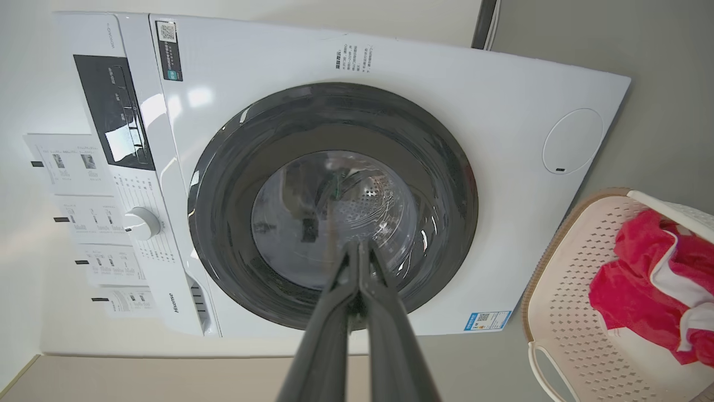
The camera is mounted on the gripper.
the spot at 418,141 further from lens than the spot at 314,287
No
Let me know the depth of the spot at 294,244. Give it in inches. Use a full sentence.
Seen from the camera, the spot at 294,244 lies at a depth of 22.7in.
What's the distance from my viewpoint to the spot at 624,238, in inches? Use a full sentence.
The scene depth at the spot at 624,238 is 14.8in.
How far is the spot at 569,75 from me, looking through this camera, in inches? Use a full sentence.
The spot at 569,75 has a depth from the camera of 18.0in.
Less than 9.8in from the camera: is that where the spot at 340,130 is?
No
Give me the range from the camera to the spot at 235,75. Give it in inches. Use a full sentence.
From the lens, the spot at 235,75 is about 15.5in away.
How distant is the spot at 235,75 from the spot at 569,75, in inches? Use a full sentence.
The segment joining the spot at 569,75 and the spot at 235,75 has a length of 21.4in.
